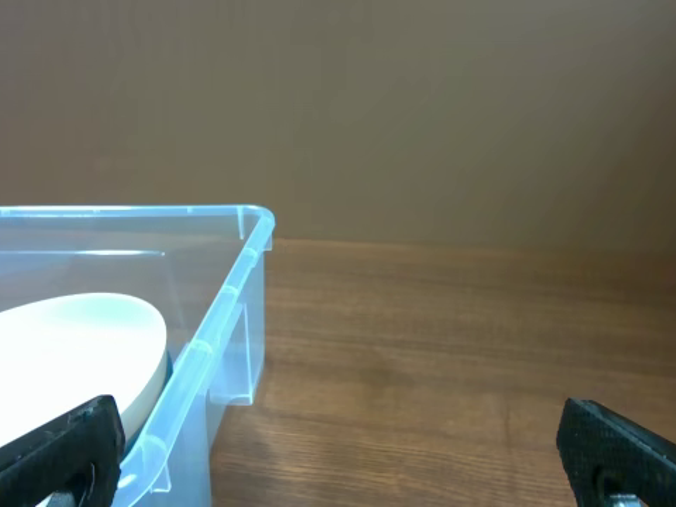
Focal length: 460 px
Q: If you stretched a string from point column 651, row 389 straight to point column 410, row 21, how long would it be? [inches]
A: Roughly 17.2 in.
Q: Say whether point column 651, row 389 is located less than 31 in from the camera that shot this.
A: yes
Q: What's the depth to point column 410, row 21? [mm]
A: It's roughly 509 mm from the lens.
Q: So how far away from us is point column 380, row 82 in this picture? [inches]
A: About 21.4 in.
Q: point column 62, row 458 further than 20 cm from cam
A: no
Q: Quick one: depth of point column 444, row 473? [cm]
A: 29.9 cm from the camera.
